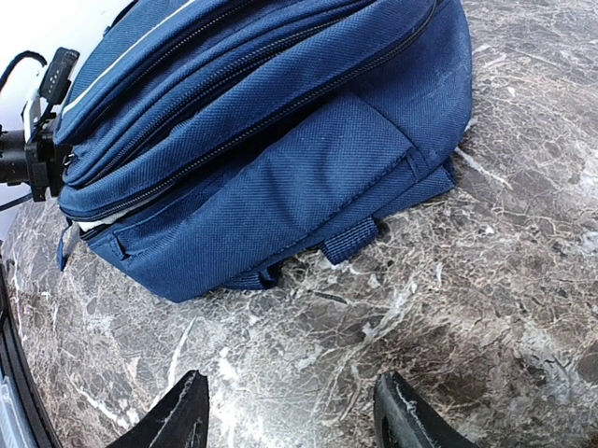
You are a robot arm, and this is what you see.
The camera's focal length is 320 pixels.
TCP aim correction toward the bag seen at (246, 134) ... 17 millimeters left and 68 millimeters up
axial distance tip to the bag ... 53 millimeters
